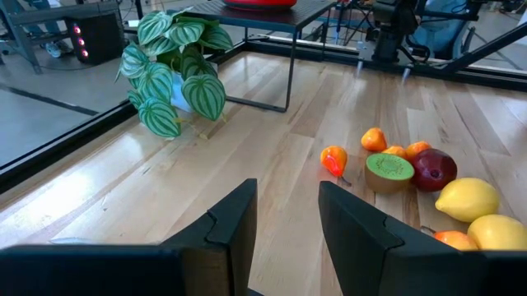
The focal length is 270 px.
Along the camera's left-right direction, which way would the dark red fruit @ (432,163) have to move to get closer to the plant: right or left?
left
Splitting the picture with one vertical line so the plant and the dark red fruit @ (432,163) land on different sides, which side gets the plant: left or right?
left
